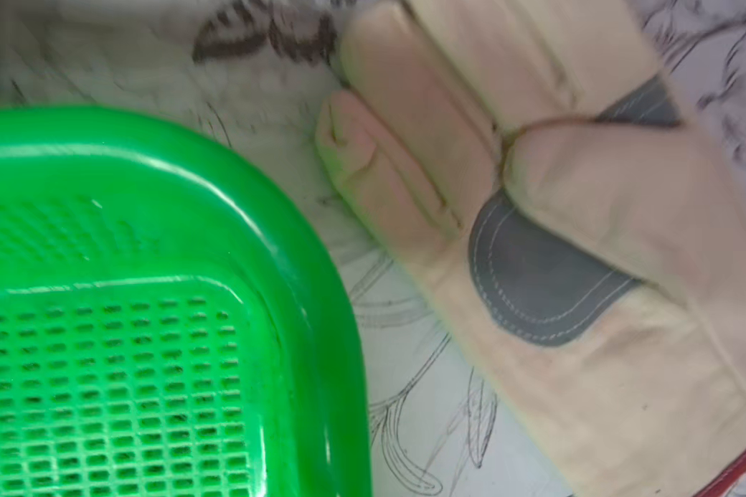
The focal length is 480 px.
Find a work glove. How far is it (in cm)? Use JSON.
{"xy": [571, 219], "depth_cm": 19.9}
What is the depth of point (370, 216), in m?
0.202
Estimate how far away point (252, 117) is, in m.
0.208
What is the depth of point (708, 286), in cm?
20.3
